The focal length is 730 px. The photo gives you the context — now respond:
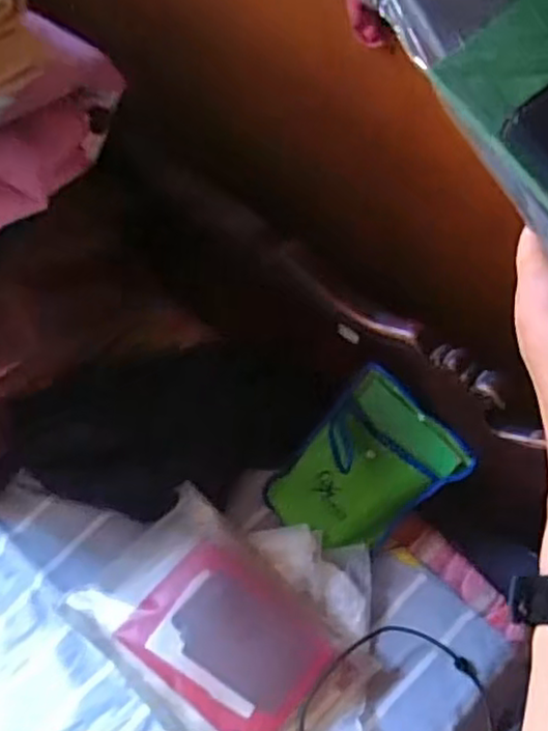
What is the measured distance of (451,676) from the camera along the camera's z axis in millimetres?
791

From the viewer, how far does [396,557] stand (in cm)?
87.7

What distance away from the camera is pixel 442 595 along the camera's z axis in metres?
0.836

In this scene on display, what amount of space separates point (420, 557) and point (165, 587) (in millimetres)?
311

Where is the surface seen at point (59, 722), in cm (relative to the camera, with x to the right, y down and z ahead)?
(-24.4, 41.2, 82.1)

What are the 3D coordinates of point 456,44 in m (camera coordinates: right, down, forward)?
(0.088, -0.147, 0.359)

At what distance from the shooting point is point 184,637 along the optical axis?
2.627 ft

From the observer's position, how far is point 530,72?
1.102ft

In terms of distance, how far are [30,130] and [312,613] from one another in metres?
0.609

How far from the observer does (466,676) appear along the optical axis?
0.791 metres

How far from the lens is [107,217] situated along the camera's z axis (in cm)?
96.4

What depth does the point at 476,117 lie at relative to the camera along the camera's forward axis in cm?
33.9

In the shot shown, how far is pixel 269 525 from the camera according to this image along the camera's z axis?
2.984ft

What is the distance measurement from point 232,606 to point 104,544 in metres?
0.200

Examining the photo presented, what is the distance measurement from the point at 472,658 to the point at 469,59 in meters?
0.684

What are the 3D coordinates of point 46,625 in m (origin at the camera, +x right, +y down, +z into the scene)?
(-0.270, 0.318, 0.879)

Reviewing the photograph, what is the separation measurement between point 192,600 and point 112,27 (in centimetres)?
95.6

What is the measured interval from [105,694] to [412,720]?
1.180 ft
